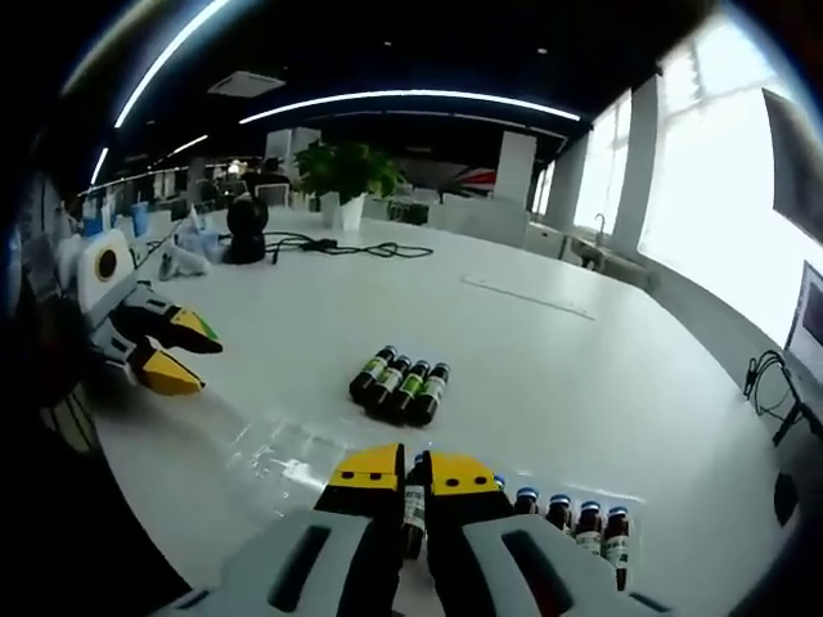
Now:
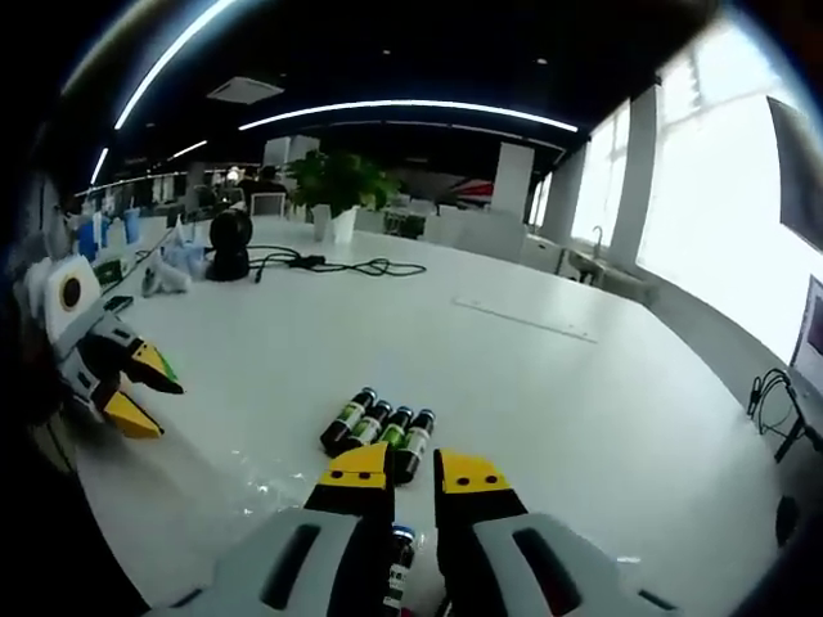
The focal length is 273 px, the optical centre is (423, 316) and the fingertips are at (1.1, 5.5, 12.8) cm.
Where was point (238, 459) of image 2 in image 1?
[270, 409]
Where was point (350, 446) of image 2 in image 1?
[375, 394]
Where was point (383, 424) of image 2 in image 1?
[404, 374]
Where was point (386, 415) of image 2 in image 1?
[406, 368]
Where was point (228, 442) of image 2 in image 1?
[259, 396]
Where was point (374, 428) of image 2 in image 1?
[397, 377]
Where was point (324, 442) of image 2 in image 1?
[352, 391]
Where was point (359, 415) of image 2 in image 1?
[382, 367]
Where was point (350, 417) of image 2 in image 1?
[374, 368]
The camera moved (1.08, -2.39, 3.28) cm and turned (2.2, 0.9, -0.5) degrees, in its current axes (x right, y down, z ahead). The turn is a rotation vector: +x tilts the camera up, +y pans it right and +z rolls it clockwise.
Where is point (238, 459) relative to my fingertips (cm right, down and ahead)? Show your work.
Same point in image 1: (270, 409)
Lens distortion: too large to triangulate
Depth ≈ 14.5 cm
Right of the camera ≈ -13.6 cm
Down from the camera ≈ 10.5 cm
From the fingertips = (right, down, depth) - fingertips = (-13.6, 10.5, 14.5) - (1.1, 5.5, 12.8) = (-14.7, 5.0, 1.7) cm
Would the fingertips close on that exact spot? no
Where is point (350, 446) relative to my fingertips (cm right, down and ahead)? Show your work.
Same point in image 1: (375, 394)
Lens distortion: too large to triangulate
Depth ≈ 17.3 cm
Right of the camera ≈ -5.2 cm
Down from the camera ≈ 9.3 cm
From the fingertips = (right, down, depth) - fingertips = (-5.2, 9.3, 17.3) - (1.1, 5.5, 12.8) = (-6.3, 3.8, 4.5) cm
Would the fingertips close on that exact spot? no
